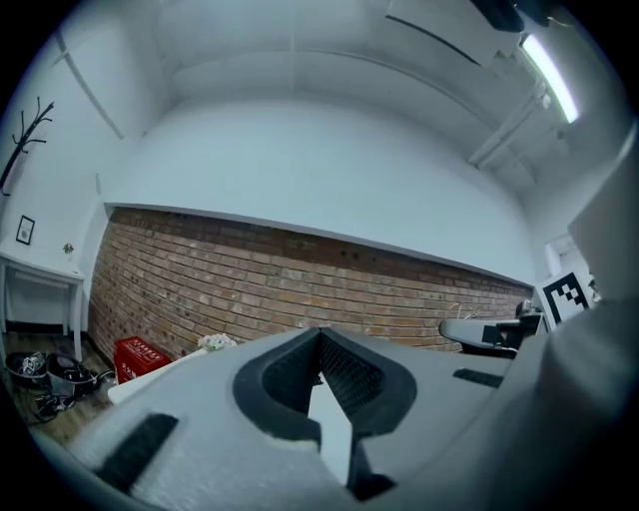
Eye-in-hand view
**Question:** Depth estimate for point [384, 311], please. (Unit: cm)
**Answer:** 79.6 cm from the camera.

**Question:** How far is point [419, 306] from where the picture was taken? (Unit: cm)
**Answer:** Estimated at 82.4 cm.

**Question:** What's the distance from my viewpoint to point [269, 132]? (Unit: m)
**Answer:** 0.921 m or so.

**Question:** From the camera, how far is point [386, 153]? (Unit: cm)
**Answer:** Maybe 97.2 cm.

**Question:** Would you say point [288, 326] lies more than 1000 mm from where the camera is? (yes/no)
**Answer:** no

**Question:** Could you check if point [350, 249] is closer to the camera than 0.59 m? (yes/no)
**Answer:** no

